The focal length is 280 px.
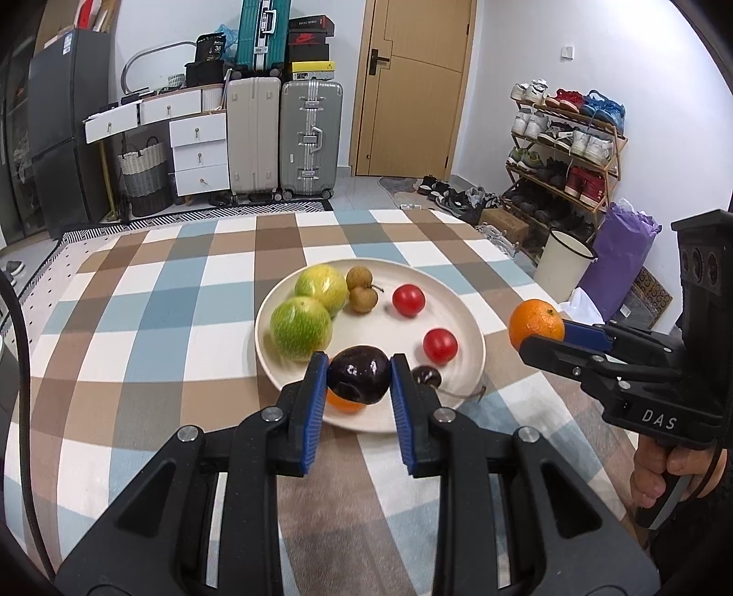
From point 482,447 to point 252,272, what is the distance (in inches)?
11.99

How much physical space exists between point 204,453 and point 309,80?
1.649 m

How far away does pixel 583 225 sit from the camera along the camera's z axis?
3.573ft

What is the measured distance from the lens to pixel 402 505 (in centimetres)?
13.9

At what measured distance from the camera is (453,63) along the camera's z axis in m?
1.609

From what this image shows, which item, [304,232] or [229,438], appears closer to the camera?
[229,438]

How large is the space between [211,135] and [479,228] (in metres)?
1.514

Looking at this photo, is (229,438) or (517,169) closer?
(229,438)

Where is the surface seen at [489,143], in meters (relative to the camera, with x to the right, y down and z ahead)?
(0.988, -1.090, 1.772)

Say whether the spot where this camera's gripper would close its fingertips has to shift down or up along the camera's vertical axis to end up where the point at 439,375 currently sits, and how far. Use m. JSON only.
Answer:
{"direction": "down", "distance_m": 0.032}

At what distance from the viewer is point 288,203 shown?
5.070 feet

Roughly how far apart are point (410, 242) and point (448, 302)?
15.8 centimetres

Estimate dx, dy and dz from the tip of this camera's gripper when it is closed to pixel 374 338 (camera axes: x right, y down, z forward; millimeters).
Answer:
(15, 11, 122)

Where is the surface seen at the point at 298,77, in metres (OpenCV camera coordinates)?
(-0.340, -1.187, 1.245)

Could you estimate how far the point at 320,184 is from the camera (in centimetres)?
158.0

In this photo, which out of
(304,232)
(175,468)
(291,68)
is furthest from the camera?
(291,68)

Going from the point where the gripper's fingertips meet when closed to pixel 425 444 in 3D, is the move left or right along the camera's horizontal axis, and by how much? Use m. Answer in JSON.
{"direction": "right", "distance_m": 0.020}

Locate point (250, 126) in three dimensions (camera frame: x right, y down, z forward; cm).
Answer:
(-58.3, -87.0, 126.7)

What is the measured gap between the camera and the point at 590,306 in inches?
35.69

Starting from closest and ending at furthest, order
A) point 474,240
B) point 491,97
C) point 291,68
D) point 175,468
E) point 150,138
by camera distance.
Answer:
point 175,468
point 474,240
point 291,68
point 150,138
point 491,97

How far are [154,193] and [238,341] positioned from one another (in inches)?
65.76

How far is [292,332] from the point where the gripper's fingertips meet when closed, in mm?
78

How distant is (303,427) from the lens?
0.075m

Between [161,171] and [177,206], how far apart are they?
0.258m

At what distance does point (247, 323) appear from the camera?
0.252m

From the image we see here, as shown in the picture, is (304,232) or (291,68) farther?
(291,68)

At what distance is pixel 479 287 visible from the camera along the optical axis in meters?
0.341
